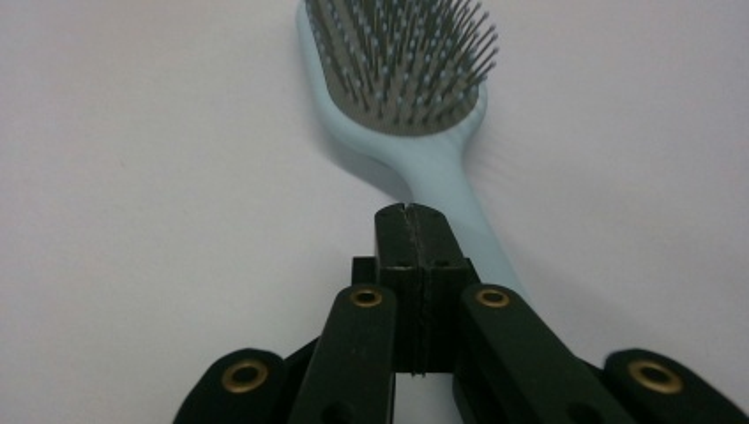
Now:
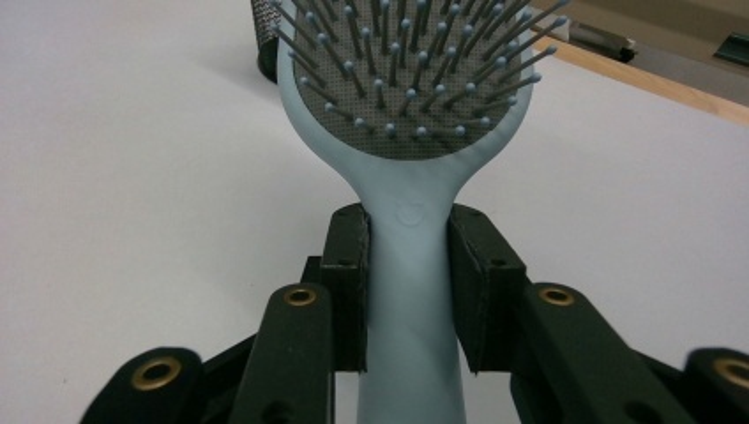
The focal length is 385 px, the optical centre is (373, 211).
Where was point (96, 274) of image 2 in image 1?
[138, 91]
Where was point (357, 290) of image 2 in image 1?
on the gripper
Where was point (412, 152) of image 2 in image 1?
moved
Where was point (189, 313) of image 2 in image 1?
[231, 121]
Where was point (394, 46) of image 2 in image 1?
moved
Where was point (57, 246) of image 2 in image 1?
[97, 68]
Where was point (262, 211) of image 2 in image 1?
[287, 36]
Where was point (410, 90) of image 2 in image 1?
moved
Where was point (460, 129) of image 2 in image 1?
moved
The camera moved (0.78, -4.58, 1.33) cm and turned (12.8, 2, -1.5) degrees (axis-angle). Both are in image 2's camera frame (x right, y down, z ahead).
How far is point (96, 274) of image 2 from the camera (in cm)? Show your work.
In image 1: (138, 91)
Lens distortion: small
Corrected for the turn = (138, 91) rotated by (-12.8, -2, 1.5) degrees = (132, 173)
Parallax in y = 173 − 274 = -101 px
Pixels from centre = 173 − 211 = -38 px
Depth = (focal length × move down − pixels from centre × move ahead) / parallax = (385 × (-4.58) − (-38) × 1.33) / (-101) = (-1763.3 − (-50.54)) / (-101) = -1712.76 / (-101) = 17.0 cm
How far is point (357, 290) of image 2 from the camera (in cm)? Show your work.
In image 1: it moves with the camera, so can't triangulate
Estimated depth ≈ 6.6 cm
